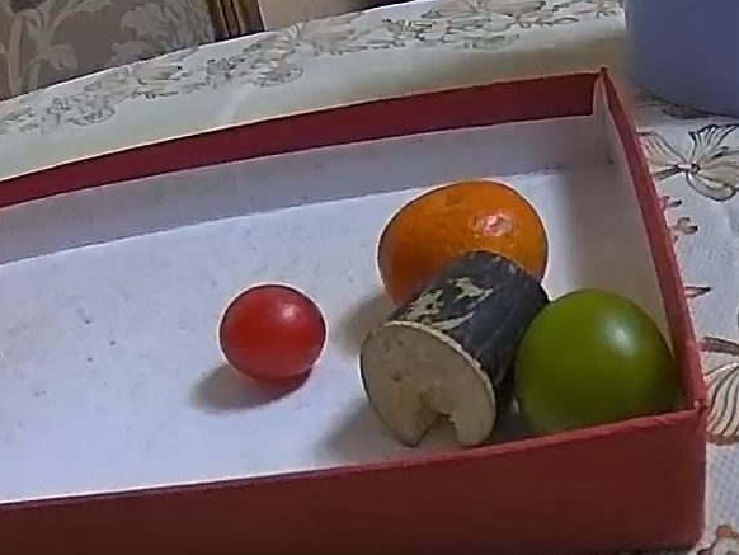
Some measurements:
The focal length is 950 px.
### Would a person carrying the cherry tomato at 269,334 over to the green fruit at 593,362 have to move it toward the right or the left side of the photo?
Right.

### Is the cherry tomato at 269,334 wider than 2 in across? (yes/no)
No.

